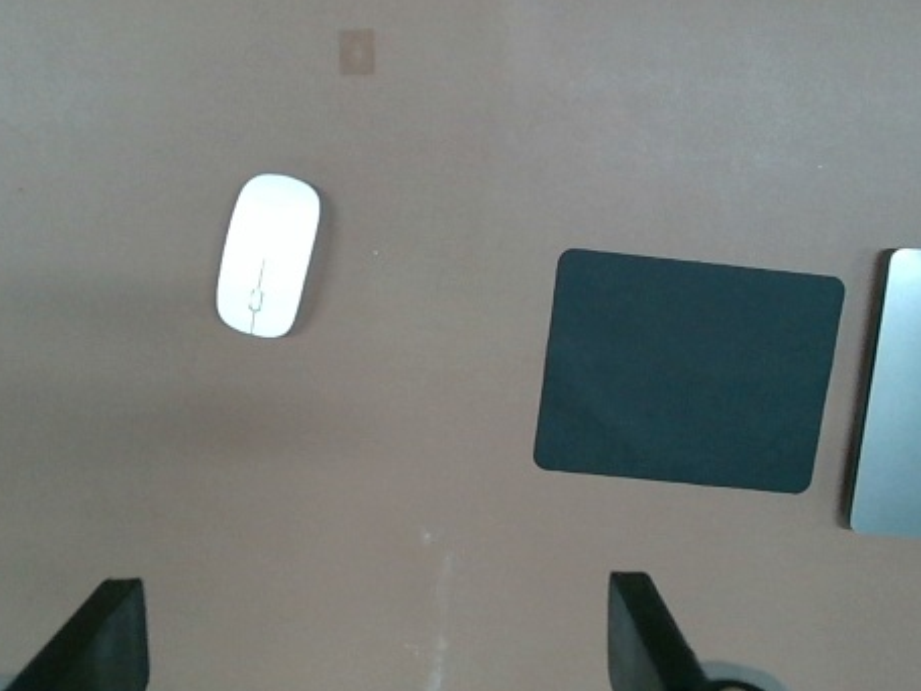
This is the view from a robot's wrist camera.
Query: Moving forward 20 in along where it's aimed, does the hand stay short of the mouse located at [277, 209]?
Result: no
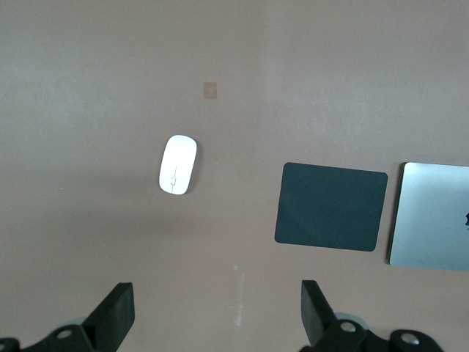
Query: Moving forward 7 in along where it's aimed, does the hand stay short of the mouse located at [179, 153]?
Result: yes
